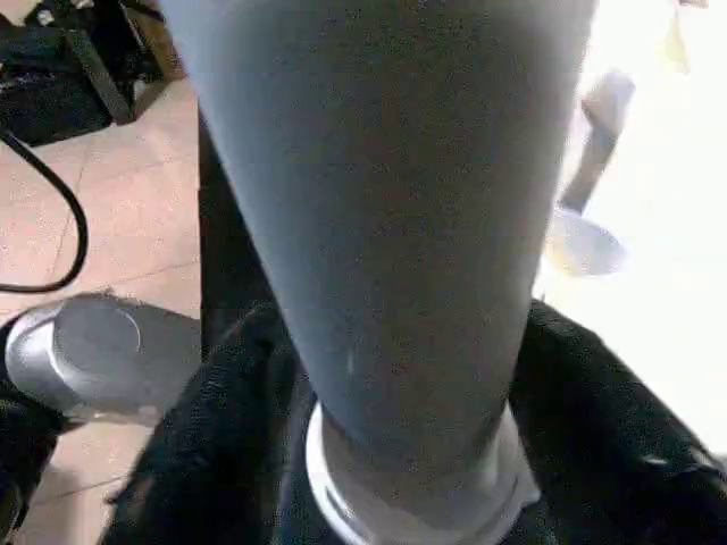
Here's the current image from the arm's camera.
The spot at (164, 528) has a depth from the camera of 5.5 centimetres.
